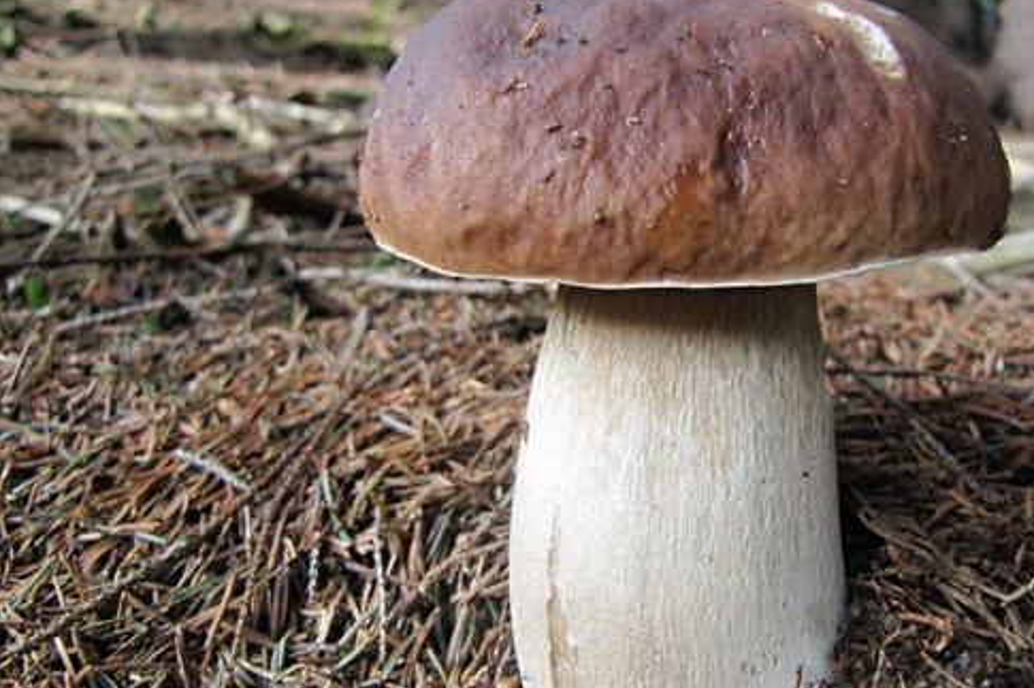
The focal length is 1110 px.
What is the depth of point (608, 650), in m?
0.220
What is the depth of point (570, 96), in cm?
18.4
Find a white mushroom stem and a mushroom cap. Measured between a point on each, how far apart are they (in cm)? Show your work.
White mushroom stem: pixel (672, 533), depth: about 21.5 cm
Mushroom cap: pixel (674, 137), depth: about 18.0 cm
Difference across the image: about 6.9 cm
Depth difference = 21.5 - 18.0 = 3.5 cm
Total distance = sqrt(difference across the image^2 + depth difference^2) = sqrt(6.9^2 + 3.5^2) = 7.7 cm
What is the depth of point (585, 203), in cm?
18.0
